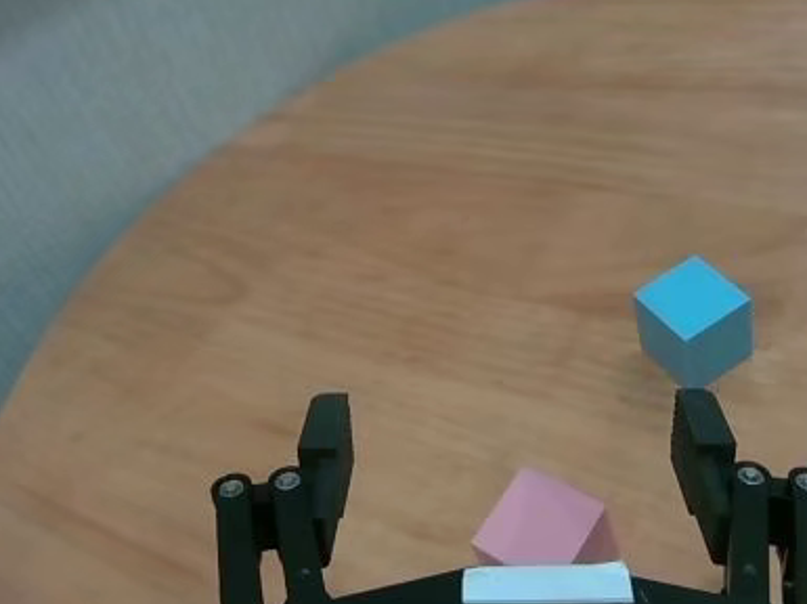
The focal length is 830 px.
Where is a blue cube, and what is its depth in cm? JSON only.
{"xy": [694, 319], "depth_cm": 28.7}
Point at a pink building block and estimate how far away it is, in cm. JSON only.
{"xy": [541, 523], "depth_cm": 24.3}
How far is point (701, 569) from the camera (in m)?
0.252
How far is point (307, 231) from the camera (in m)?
0.431
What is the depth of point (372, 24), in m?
0.587
